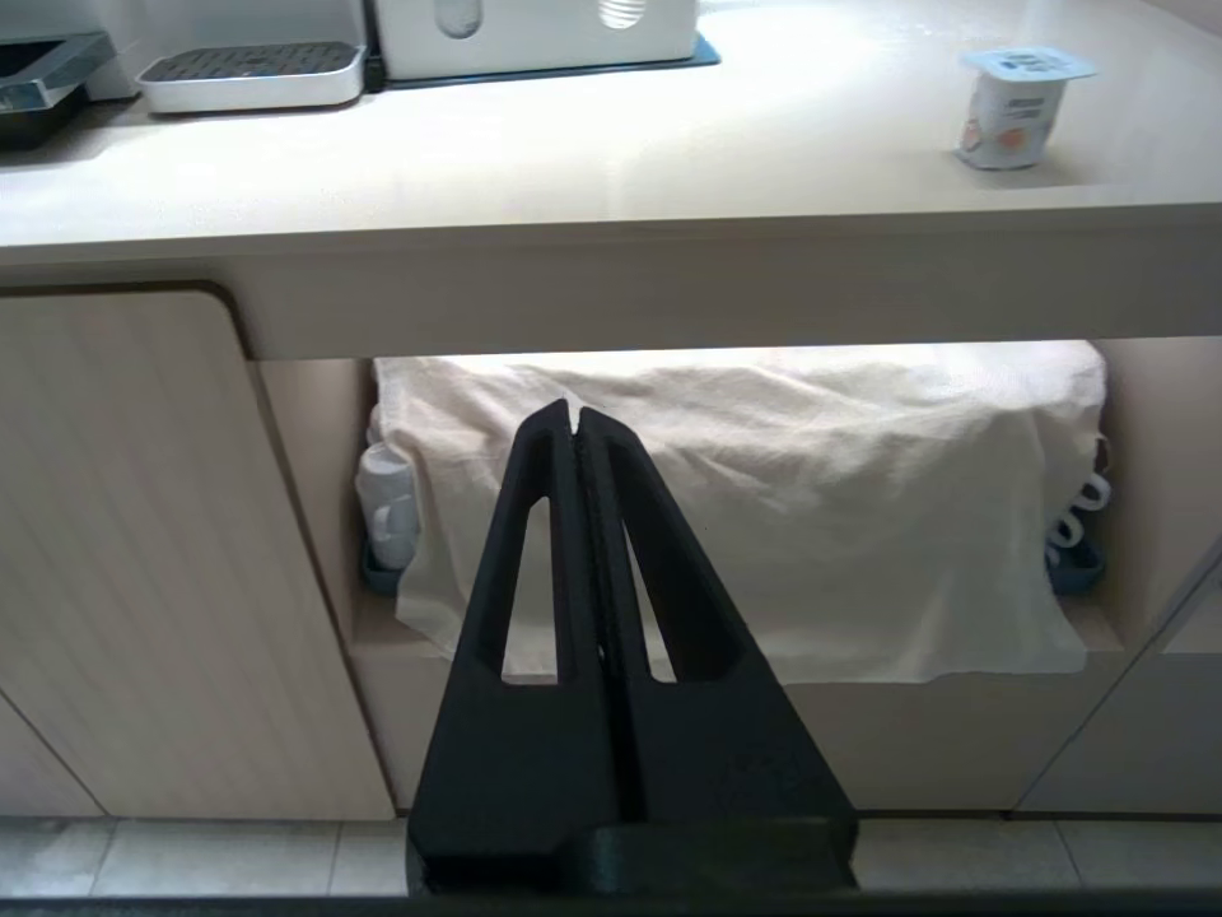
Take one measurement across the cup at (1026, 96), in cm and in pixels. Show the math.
Real span: about 7.5 cm
Endpoints: (1020, 168), (1031, 47)
Span in the image = sqrt((1031 - 1020)^2 + (168 - 47)^2) = 121 px
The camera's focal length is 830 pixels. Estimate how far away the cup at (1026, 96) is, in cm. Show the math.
Depth = focal length * real span / span in the image = 830 * 7.5 / 121 = 51.4 cm
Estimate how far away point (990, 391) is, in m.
0.806
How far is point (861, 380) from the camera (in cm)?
85.8
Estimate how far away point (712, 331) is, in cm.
58.4
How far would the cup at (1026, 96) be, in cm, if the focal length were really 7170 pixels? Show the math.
Depth = focal length * real span / span in the image = 7170 * 7.5 / 121 = 444.4 cm
